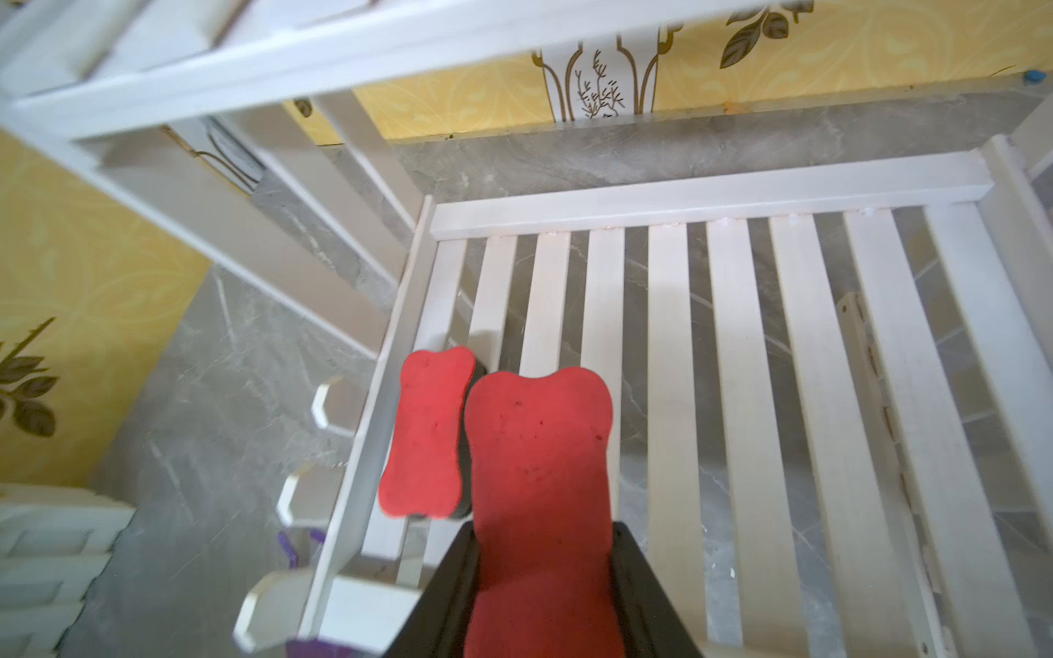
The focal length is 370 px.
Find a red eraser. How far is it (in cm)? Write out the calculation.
Location: (535, 423)
Opposite edges: (474, 512), (610, 512)
Size in the image = 610 - 474 = 136 px
True size ≈ 3.1 cm
Distance = focal length × true size / size in the image = 370 × 3.1 / 136 = 8.4 cm
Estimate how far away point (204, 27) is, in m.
0.061
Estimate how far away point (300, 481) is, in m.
0.150
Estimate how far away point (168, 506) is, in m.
0.350
